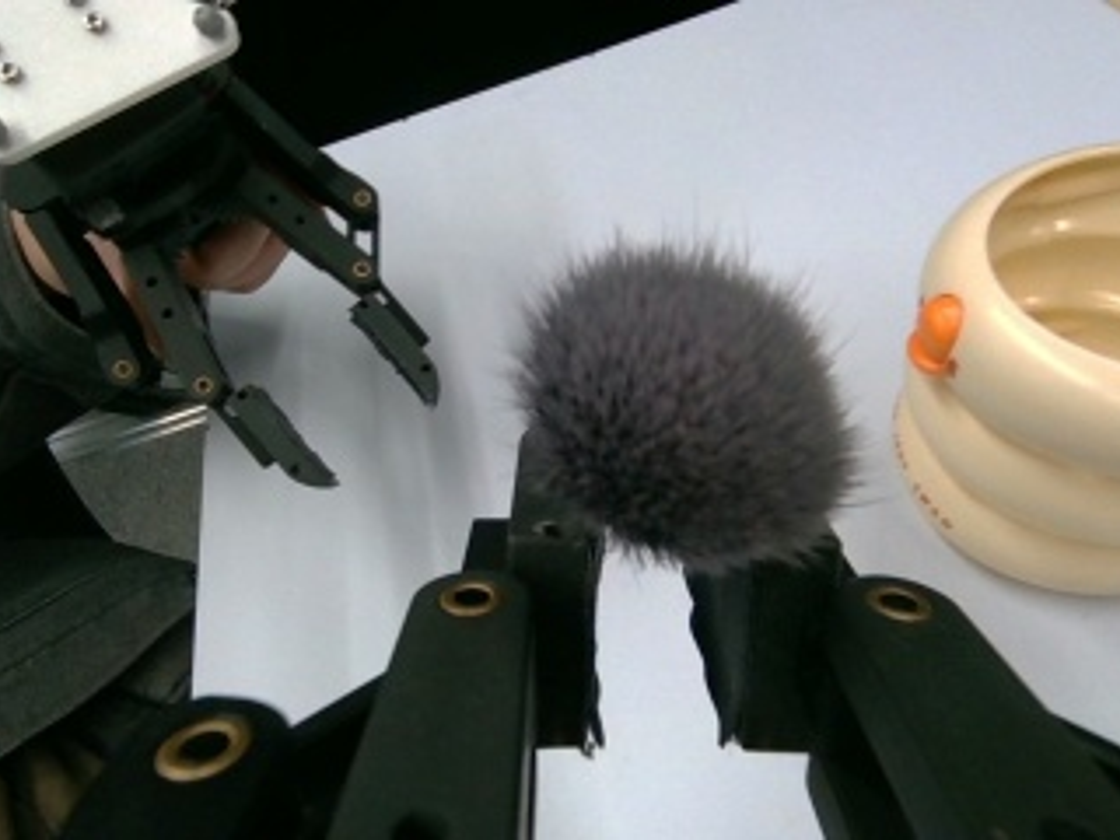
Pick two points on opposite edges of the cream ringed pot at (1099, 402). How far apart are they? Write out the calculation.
True span ≈ 12.6 cm
Opposite edges: (1099, 148), (1099, 593)
Apparent span = 593 - 148 = 445 px
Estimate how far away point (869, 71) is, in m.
0.41
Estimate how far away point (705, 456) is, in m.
0.07
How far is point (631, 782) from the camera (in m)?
0.23
